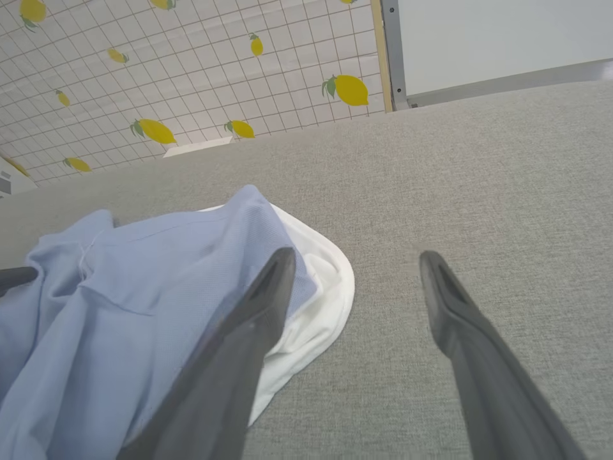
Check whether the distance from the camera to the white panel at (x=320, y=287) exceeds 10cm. yes
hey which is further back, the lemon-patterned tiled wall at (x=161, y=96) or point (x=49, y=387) lemon-patterned tiled wall at (x=161, y=96)
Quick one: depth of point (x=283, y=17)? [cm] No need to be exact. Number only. 73
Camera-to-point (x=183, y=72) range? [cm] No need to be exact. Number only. 85
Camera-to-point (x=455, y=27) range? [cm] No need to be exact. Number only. 84
